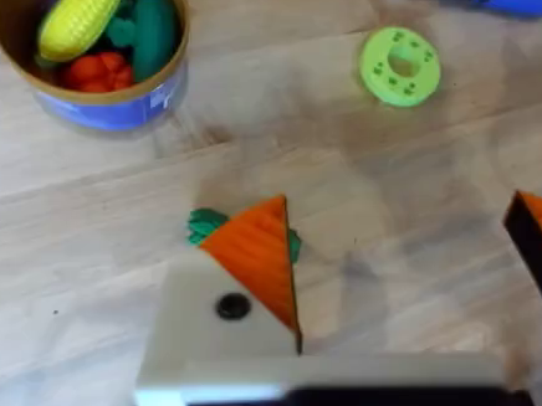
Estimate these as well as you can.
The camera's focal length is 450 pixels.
The bucket at (88,97) sits 0.338 m from the camera.
Between the vegetable at (200,225) and the point at (414,71), the one that lies farther from the camera is the point at (414,71).
The distance separating the vegetable at (200,225) and the point at (414,71) is roughly 0.293 m.
Checking the wooden table at (51,282) against the point at (494,291), the one with less depth is the wooden table at (51,282).
